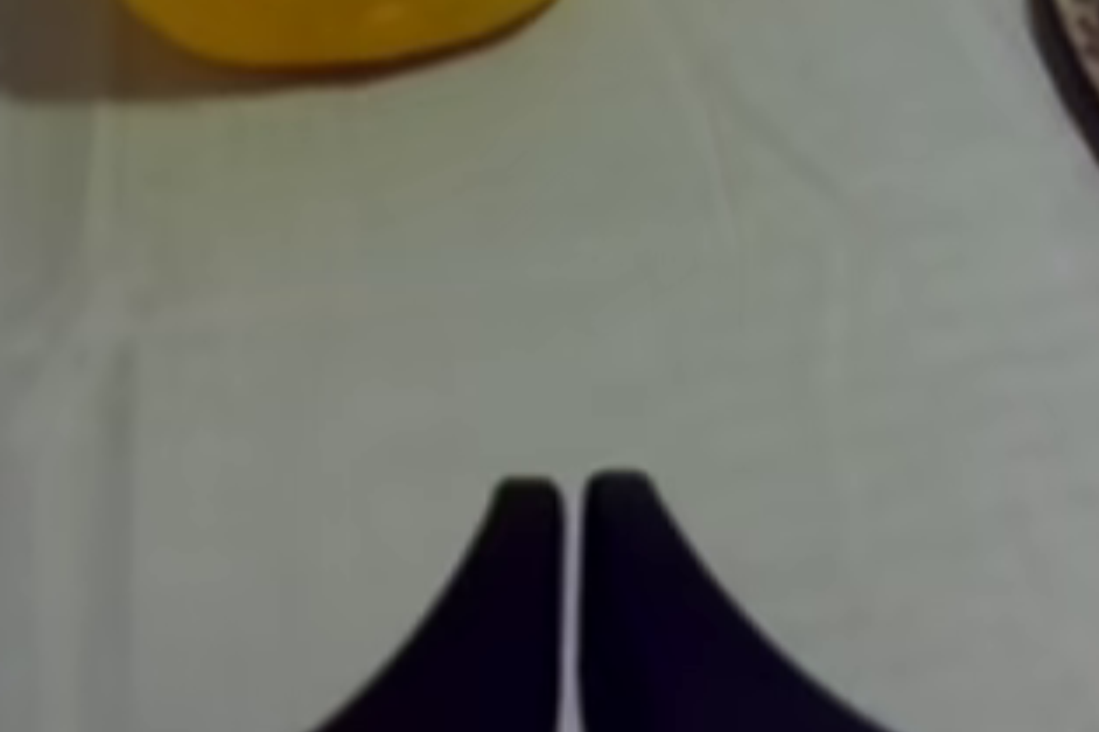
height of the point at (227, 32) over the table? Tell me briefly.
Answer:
Measured up from the table, the point at (227, 32) is at 0.019 metres.
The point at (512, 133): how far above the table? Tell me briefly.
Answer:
Measured up from the table, the point at (512, 133) is at 0.000 metres.
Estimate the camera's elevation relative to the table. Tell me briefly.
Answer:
The lens's height over the table is 0.273 metres.
